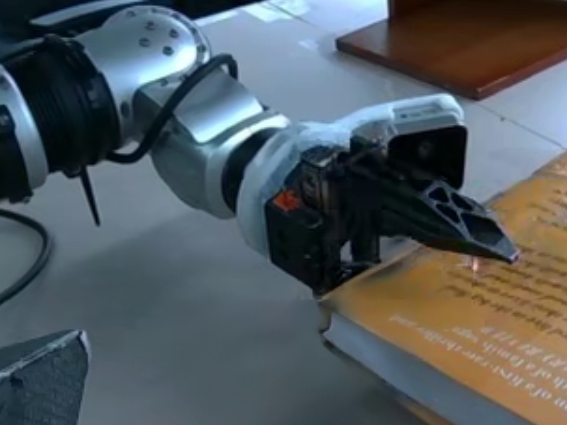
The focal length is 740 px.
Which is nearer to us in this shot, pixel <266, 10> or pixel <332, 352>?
pixel <332, 352>
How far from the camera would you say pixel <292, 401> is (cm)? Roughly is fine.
29
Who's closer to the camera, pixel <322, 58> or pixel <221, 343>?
pixel <221, 343>
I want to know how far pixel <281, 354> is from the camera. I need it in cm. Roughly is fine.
32
